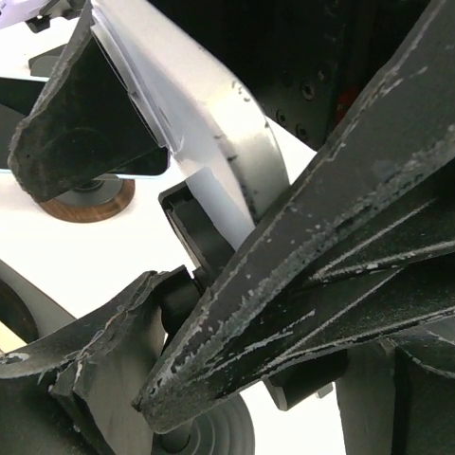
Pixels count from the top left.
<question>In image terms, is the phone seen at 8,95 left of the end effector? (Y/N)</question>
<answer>Y</answer>
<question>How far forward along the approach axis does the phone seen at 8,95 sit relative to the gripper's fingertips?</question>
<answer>19.6 centimeters</answer>
